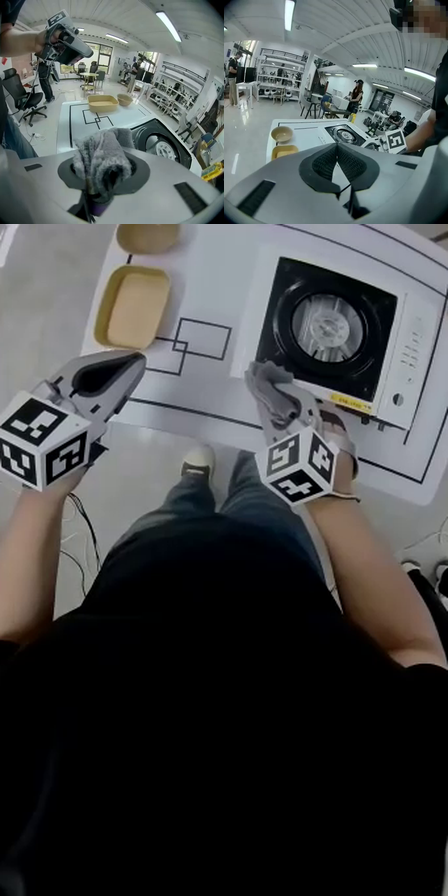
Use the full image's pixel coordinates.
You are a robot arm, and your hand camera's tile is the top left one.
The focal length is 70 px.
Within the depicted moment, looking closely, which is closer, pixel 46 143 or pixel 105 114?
pixel 105 114

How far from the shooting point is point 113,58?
4.045 metres

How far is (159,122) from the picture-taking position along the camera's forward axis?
386mm

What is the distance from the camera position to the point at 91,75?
173.7 cm

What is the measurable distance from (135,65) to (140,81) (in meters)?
0.690

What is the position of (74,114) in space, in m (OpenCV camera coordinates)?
(-0.180, 0.011, 0.289)

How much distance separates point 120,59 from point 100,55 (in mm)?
1454

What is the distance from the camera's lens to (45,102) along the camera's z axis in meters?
1.437

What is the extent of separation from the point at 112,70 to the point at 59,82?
142.49 inches

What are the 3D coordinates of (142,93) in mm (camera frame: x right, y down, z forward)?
(1280, -785, 2683)

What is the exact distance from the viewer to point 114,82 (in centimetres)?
461.5

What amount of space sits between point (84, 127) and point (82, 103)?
0.603ft

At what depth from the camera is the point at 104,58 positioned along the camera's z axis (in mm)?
4179

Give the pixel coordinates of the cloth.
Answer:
(99, 153)

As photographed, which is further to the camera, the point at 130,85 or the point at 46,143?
the point at 130,85

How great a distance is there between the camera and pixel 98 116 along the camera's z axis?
0.318m

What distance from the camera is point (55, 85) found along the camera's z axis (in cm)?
254.6

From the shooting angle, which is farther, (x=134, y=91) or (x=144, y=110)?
(x=134, y=91)

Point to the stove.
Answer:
[162, 142]
